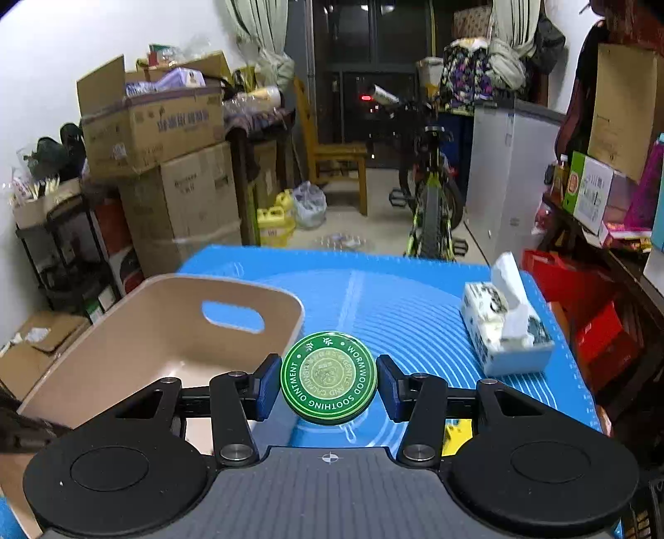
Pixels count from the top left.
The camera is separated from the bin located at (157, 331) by 12.9 in.
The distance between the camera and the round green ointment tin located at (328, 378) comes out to 4.9 in.
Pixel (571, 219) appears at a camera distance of 30.6 in.
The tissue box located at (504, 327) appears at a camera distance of 12.1 in.
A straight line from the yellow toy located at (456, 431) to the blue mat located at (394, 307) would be 8.9 in long.
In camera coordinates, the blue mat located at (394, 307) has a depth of 17.7 in.
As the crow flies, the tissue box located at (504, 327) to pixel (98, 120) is 42.5 in.
